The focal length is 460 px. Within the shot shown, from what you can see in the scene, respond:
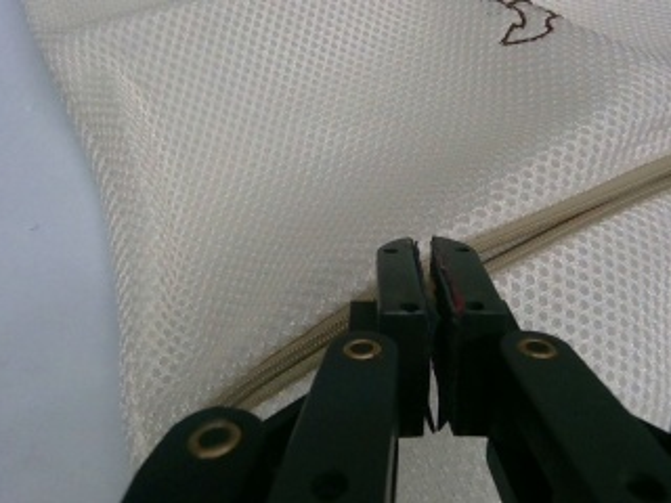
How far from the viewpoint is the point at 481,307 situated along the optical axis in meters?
0.079

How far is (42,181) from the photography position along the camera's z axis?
0.191 m

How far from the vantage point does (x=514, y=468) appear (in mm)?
67

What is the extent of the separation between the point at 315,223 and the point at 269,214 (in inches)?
0.77

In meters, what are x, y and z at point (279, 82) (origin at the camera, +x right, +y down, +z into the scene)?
(-0.024, -0.076, 0.207)

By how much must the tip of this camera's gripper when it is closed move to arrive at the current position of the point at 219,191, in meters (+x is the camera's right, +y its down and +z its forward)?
(-0.066, -0.032, 0.076)

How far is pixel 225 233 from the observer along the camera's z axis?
0.588 feet

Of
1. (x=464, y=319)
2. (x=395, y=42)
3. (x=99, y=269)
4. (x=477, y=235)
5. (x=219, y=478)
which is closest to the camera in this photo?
(x=219, y=478)

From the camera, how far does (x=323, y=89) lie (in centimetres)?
20.8

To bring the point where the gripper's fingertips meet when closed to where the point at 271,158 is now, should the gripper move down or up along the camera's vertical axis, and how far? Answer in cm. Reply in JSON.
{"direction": "up", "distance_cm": 4.7}

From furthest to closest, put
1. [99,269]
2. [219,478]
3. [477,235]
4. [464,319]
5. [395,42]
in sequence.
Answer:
1. [395,42]
2. [99,269]
3. [477,235]
4. [464,319]
5. [219,478]

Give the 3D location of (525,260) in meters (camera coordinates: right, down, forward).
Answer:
(0.061, 0.003, 0.140)

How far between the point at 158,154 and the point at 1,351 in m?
0.088

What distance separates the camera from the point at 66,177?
7.60 inches

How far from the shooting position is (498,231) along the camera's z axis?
0.468 ft

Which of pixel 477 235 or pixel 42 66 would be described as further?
pixel 42 66

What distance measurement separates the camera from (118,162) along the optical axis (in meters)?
0.188

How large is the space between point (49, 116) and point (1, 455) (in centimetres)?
13.3

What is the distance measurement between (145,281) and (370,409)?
0.436 ft

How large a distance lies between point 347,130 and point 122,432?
0.142 meters

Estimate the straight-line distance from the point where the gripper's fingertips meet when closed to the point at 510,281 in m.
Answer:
0.041

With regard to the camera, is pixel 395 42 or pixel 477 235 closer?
pixel 477 235

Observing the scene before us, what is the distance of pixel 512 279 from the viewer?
136mm

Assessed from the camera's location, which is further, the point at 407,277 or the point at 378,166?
the point at 378,166

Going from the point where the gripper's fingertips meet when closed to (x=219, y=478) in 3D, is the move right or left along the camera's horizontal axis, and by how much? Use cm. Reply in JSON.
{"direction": "left", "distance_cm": 3.4}

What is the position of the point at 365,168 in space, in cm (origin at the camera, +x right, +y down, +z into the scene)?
(1.3, -3.5, 19.0)

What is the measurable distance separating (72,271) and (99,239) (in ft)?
0.049
